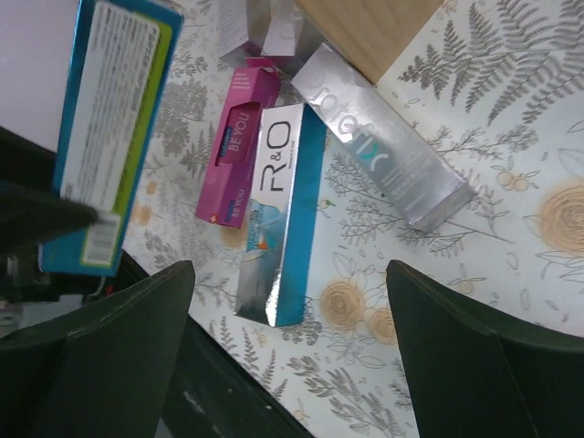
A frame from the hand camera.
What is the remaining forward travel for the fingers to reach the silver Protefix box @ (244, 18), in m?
About 0.305 meters.

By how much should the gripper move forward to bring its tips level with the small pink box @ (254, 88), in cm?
About 23.9 centimeters.

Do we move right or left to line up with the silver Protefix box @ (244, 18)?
Should be left.

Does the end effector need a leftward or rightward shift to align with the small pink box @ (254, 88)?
I'd say left.

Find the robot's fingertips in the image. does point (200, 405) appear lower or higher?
Point (200, 405) is lower in the image.

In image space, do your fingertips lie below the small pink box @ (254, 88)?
Yes.

